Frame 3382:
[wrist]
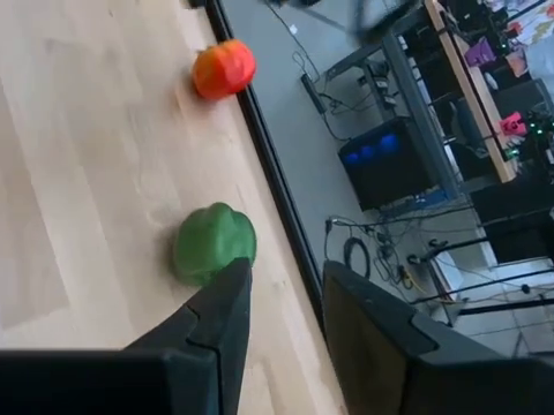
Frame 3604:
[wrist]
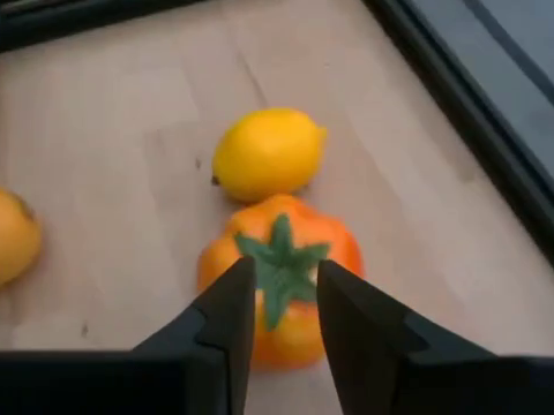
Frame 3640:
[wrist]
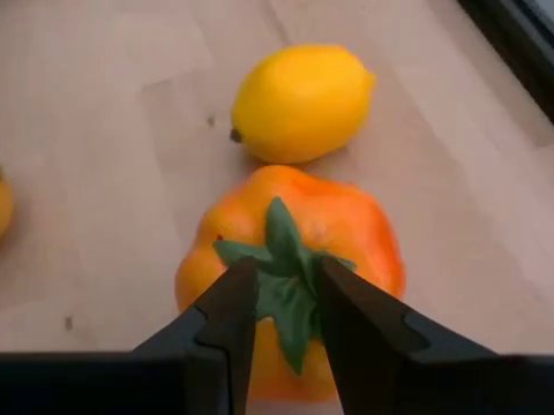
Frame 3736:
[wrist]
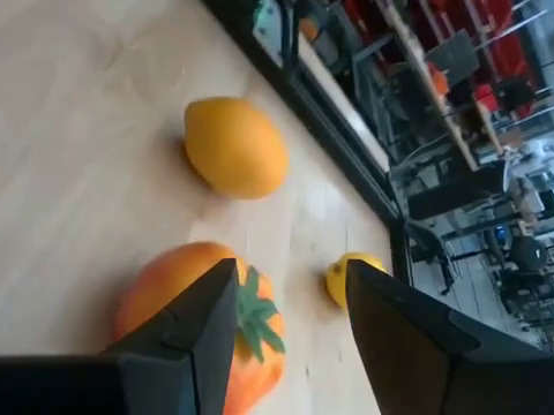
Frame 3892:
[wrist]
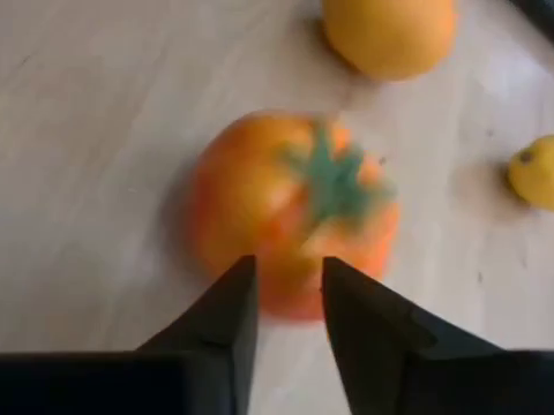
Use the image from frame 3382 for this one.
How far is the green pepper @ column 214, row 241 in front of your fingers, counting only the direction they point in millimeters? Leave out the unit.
215
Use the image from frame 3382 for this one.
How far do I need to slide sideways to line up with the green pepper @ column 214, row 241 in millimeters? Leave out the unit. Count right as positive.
-49
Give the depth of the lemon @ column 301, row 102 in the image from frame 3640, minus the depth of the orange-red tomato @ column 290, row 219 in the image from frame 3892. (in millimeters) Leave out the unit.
32
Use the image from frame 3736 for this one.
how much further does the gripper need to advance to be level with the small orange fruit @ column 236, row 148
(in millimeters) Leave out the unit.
131
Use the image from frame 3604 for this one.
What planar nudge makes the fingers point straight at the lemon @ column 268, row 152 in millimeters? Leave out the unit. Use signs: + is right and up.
[-5, +15]
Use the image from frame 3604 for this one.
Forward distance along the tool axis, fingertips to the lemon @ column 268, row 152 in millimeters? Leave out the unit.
98
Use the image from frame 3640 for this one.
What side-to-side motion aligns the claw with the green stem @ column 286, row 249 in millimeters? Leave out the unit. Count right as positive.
-2
